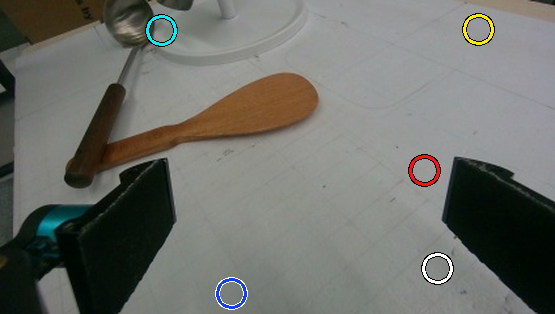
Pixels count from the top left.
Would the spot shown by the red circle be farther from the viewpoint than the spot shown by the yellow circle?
no
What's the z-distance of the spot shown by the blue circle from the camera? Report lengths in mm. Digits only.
157
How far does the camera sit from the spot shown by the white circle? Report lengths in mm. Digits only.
150
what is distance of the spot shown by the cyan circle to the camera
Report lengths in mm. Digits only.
390
